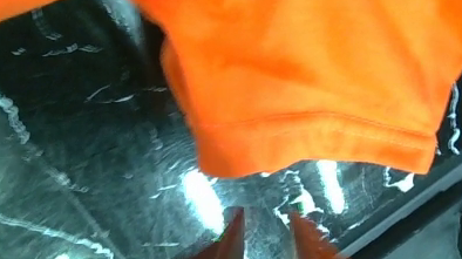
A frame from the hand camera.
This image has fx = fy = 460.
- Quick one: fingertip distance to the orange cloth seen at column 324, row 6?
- 73 mm.
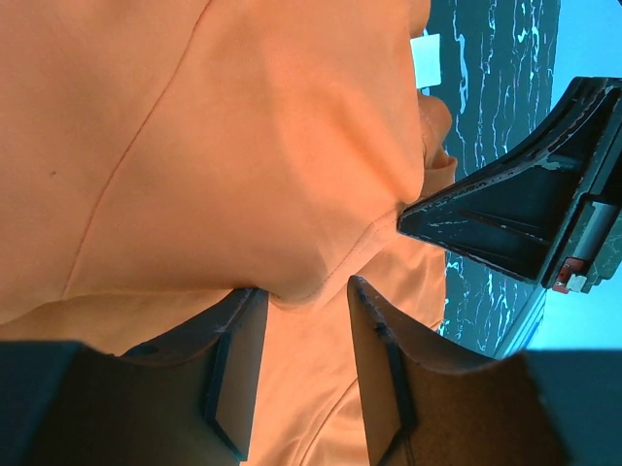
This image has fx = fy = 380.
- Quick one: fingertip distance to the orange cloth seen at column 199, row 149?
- 64 mm.
